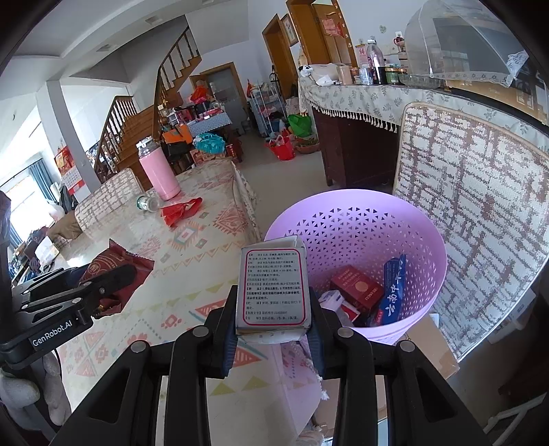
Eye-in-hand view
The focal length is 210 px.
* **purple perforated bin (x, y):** (x=360, y=220)
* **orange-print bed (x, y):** Not in the image
